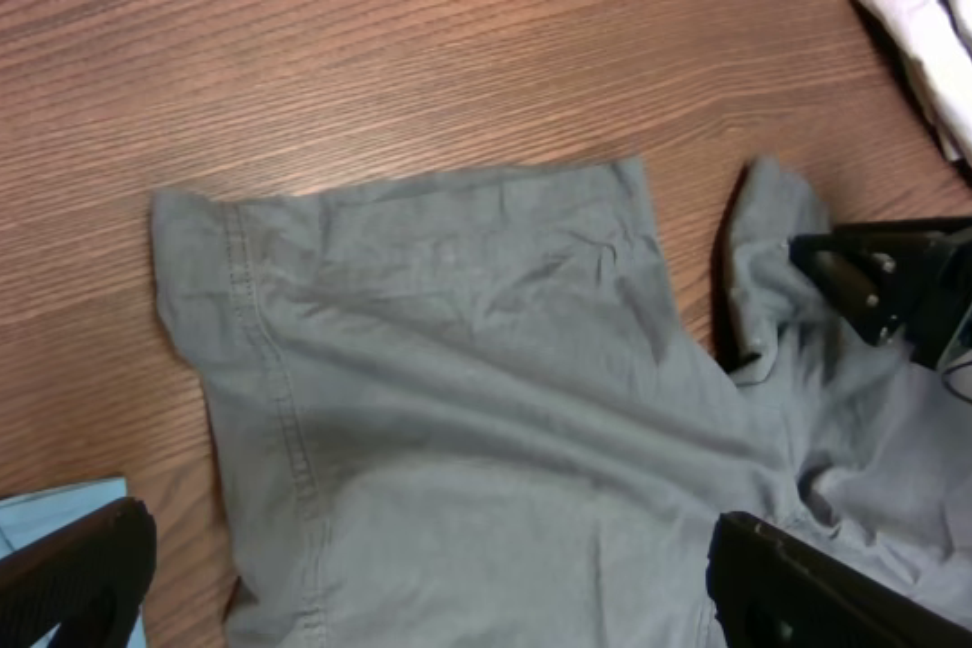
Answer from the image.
you're the gripper. is the grey cloth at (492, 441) less than 200 mm from your fingertips? Answer yes or no. No.
